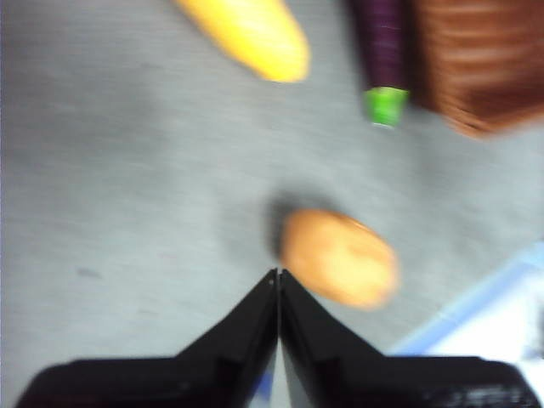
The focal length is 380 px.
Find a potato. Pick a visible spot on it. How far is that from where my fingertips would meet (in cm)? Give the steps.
Where the fingertips would meet: at (278, 282), depth: about 13.3 cm
Potato: at (335, 255), depth: about 23.5 cm
Ahead = object depth - fingertip depth = 23.5 - 13.3 = 10.2 cm
Right of the fingertips: about 3.5 cm
Down from the fingertips: about 0.4 cm
Total distance = sqrt(ahead^2 + right^2 + down^2) = sqrt(10.2^2 + 3.5^2 + 0.4^2) = 10.8 cm
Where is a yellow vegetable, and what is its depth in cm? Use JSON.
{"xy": [257, 31], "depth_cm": 23.4}
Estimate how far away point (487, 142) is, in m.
0.428
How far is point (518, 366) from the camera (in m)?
0.457
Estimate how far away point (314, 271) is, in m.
0.236
